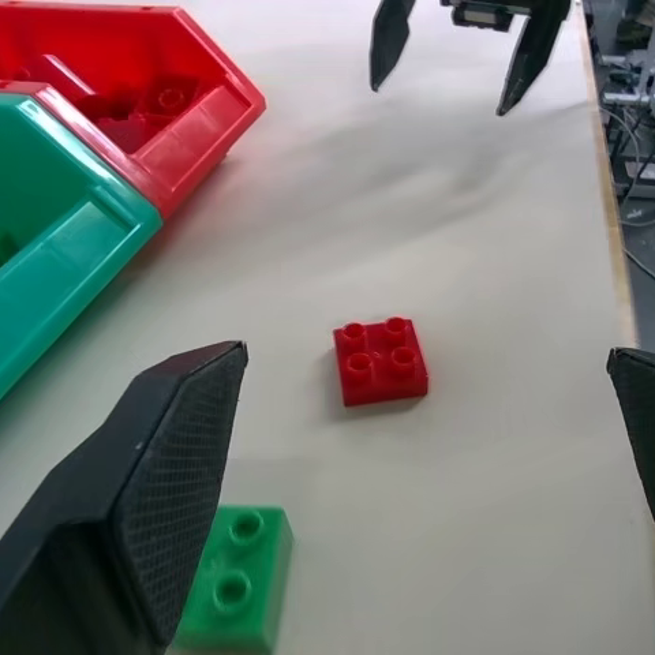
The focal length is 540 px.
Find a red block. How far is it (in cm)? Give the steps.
Location: (380, 358)
Edge pixels: (339, 366), (422, 354)
Apparent span = √((422 - 339)² + (366 - 354)²) = 84 px
Actual span ≈ 3.1 cm
Distance from the camera = focal length · actual span / apparent span = 540 · 3.1 / 84 = 19.9 cm
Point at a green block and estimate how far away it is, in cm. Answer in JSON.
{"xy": [236, 592], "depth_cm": 13.5}
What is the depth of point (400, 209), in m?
0.28
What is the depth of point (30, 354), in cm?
18.4
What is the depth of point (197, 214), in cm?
28.4
